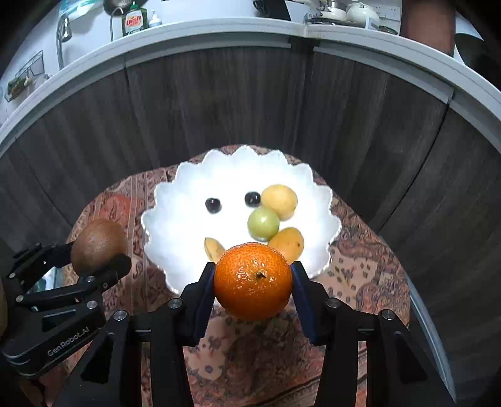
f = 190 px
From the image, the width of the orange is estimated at 44 millimetres.
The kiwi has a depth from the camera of 114 millimetres.
